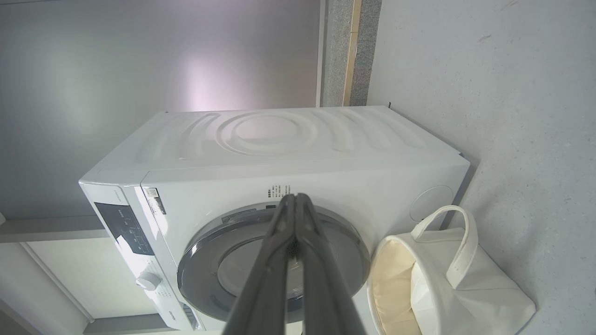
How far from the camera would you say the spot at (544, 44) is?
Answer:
Somewhere near 14 inches.
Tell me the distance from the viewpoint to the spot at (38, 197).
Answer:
54 inches.
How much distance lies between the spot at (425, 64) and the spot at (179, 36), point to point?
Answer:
Somewhere around 43 inches.
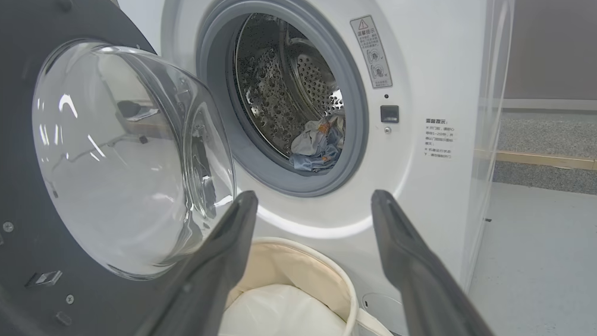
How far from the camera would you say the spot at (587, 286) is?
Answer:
Somewhere near 22 inches.
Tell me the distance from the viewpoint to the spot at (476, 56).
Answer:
10 inches.
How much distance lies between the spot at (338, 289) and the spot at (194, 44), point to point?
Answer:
Somewhere around 19 inches.
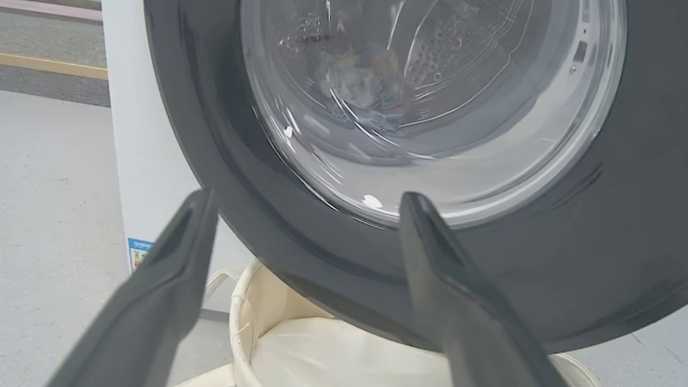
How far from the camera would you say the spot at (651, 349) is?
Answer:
Somewhere near 30 inches.
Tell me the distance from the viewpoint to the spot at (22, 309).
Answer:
25 inches.
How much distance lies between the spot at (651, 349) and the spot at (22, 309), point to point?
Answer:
Somewhere around 37 inches.
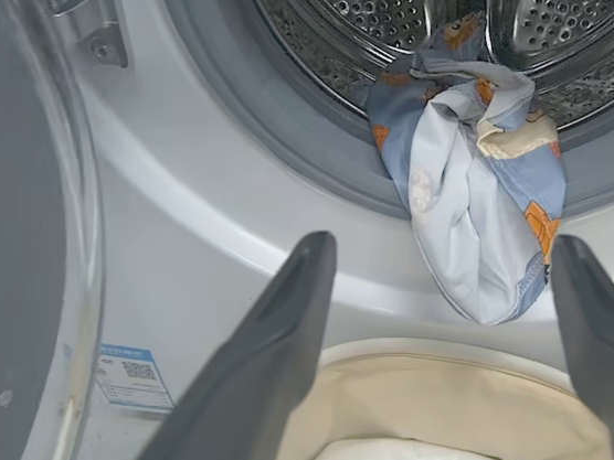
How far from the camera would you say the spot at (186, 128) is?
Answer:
Somewhere near 13 inches.
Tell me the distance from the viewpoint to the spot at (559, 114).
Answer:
14 inches.
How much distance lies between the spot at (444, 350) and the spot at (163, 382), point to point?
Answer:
Somewhere around 10 inches.
